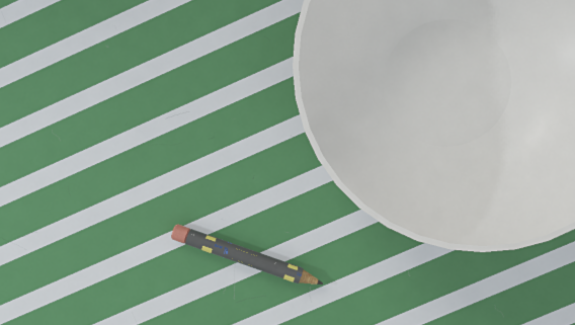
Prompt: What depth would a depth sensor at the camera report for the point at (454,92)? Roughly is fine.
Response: 13 inches.

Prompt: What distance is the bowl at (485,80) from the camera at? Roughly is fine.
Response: 13 inches.

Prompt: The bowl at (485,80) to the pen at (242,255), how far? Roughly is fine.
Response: 7 inches.

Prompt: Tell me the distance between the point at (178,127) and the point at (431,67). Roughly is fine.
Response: 6 inches.

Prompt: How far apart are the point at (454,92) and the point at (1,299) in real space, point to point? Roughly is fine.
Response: 13 inches.

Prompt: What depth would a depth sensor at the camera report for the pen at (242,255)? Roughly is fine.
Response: 13 inches.

